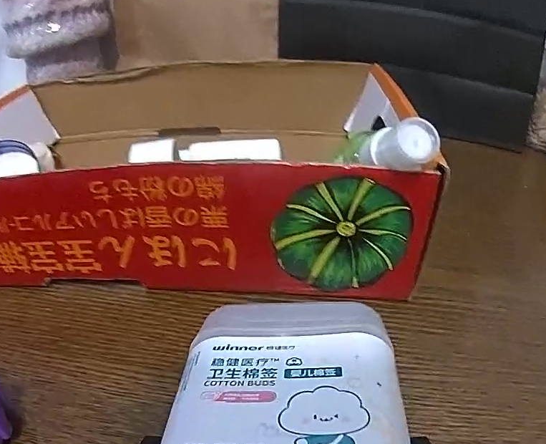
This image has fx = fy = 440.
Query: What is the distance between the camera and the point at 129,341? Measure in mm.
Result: 182 millimetres.
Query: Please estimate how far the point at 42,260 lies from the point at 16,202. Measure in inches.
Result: 1.4 inches.
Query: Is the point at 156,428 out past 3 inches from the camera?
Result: Yes.
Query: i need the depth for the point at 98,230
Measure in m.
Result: 0.191 metres.
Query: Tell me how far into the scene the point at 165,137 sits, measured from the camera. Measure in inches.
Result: 15.6 inches.
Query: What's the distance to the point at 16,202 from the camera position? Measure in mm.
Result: 183 millimetres.
